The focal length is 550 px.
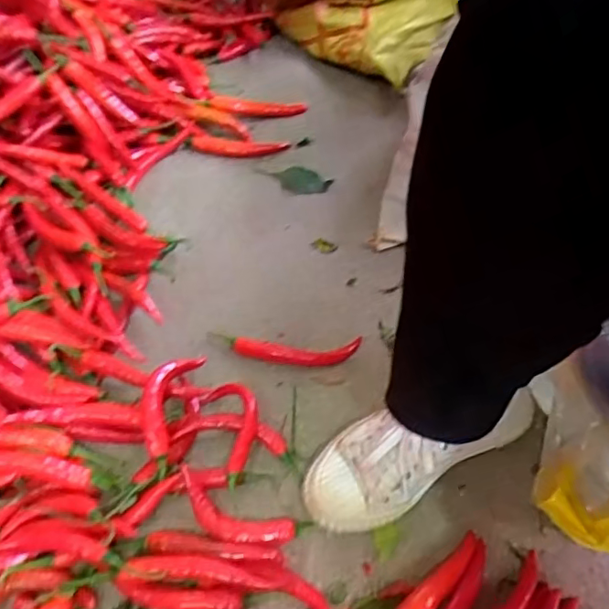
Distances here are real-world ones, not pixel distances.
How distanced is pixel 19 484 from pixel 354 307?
380 mm

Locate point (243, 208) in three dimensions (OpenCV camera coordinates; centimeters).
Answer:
(-7.9, -12.6, 72.1)

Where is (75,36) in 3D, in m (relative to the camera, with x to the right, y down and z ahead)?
(-0.290, -0.340, 0.702)

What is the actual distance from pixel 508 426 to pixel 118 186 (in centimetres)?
55.6

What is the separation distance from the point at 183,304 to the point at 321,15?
1.644 feet

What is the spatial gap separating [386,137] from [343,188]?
0.395ft

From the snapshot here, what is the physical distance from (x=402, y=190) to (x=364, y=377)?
0.779ft

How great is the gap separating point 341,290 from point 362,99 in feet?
1.07

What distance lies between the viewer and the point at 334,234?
69.7cm

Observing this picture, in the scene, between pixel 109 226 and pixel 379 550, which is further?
pixel 109 226

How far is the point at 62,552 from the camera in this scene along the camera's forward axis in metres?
0.48

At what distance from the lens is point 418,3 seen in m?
0.83

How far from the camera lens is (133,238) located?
66.7cm

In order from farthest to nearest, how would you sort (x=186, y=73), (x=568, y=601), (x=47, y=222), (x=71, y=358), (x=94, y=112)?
(x=186, y=73), (x=94, y=112), (x=47, y=222), (x=71, y=358), (x=568, y=601)

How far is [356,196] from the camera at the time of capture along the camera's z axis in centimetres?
72.0

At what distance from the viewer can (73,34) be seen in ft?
2.31

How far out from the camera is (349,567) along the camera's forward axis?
1.610ft

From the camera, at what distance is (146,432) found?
531 mm

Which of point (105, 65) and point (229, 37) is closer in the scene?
point (105, 65)

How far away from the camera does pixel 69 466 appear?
51.2 centimetres

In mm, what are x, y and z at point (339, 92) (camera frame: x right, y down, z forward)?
(53, -316, 825)

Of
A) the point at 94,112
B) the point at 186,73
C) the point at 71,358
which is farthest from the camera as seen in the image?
the point at 186,73

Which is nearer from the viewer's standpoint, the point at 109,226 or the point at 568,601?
the point at 568,601
